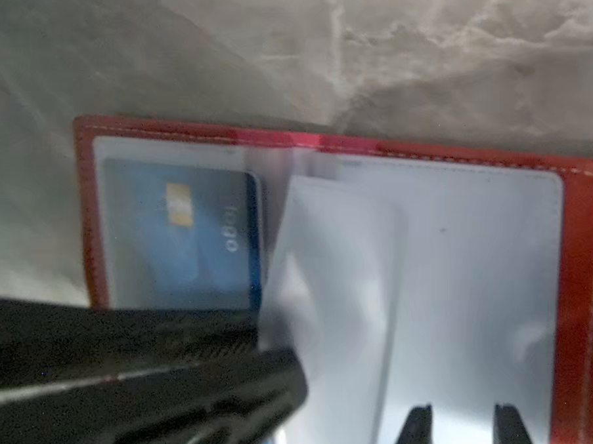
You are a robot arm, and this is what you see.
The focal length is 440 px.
In terms of distance from the camera, by what margin does the spot at pixel (x=269, y=158) exceed the spot at pixel (x=578, y=305)? -> It's 0.044 m deeper.
What depth does the camera see the spot at pixel (x=120, y=269) at? -> Somewhere near 0.173 m.
Compare the spot at pixel (x=234, y=197) with the spot at pixel (x=31, y=27): which one is closer to the camera? -> I'd say the spot at pixel (x=234, y=197).
